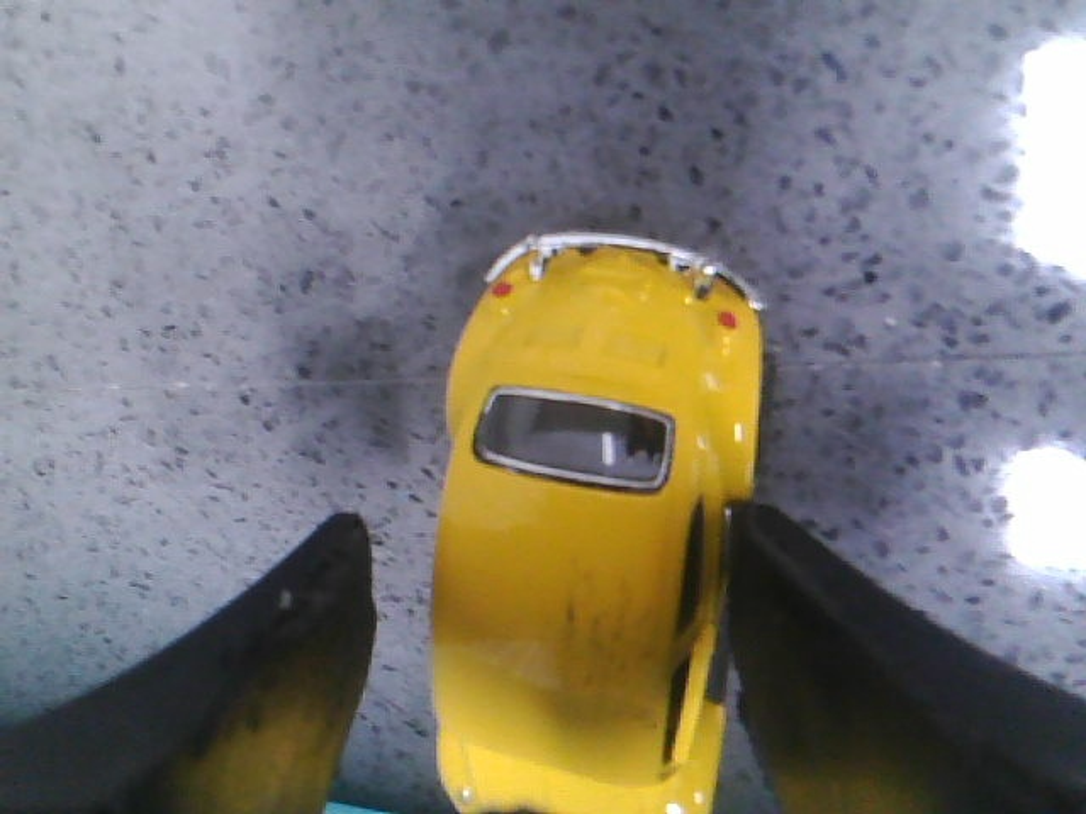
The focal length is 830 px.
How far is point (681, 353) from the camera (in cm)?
11.3
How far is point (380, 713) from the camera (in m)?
0.18
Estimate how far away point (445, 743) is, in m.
0.13
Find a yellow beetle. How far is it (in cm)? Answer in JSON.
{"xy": [604, 377], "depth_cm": 10.9}
